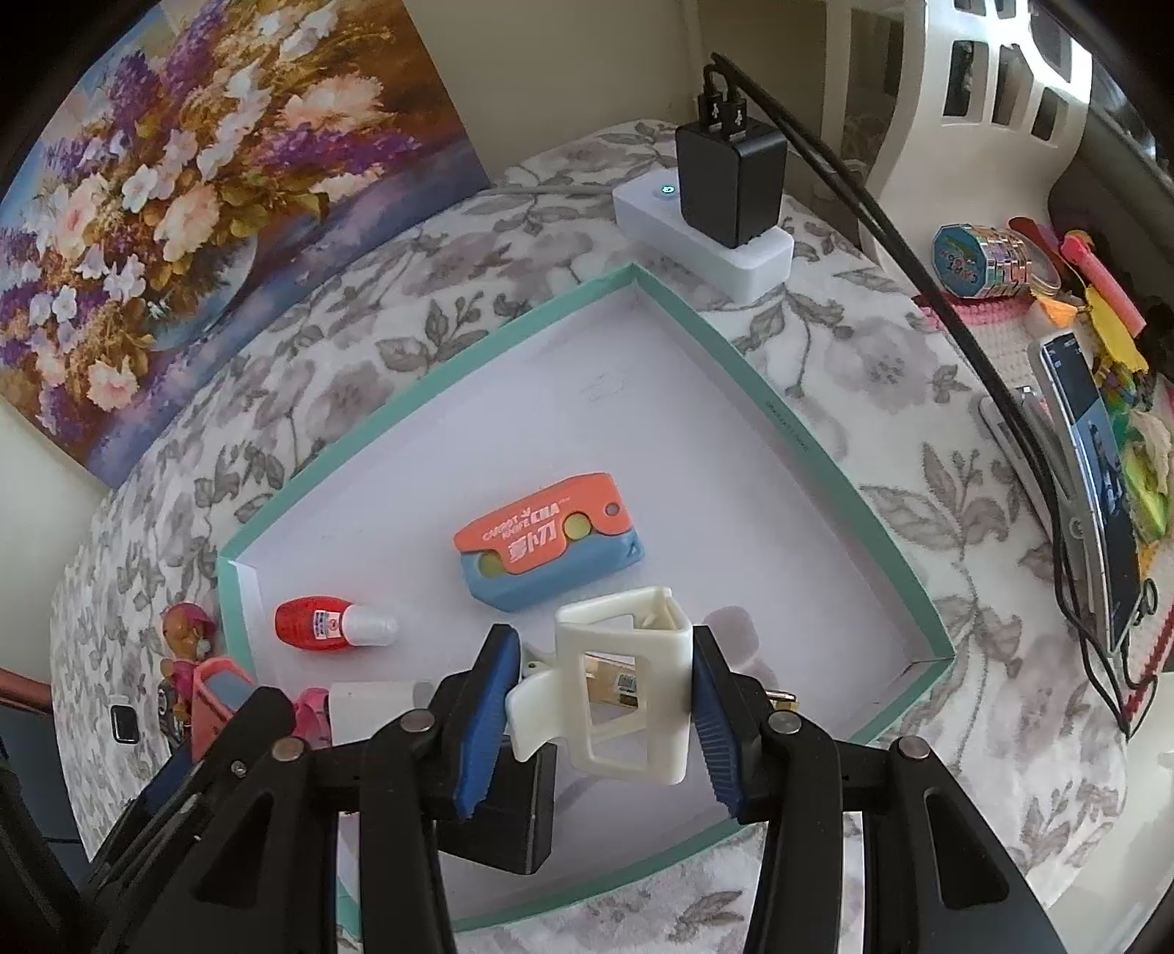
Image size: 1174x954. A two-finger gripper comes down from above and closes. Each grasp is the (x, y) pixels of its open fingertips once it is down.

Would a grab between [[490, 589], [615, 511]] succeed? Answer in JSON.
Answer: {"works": false, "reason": "too_narrow"}

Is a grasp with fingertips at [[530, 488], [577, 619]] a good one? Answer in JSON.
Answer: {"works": true}

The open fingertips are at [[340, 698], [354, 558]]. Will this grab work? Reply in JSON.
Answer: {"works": true}

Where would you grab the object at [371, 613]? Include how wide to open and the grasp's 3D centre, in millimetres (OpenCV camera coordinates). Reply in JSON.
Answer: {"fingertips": [[342, 674], [344, 580]], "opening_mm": 48, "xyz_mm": [-125, 55, 194]}

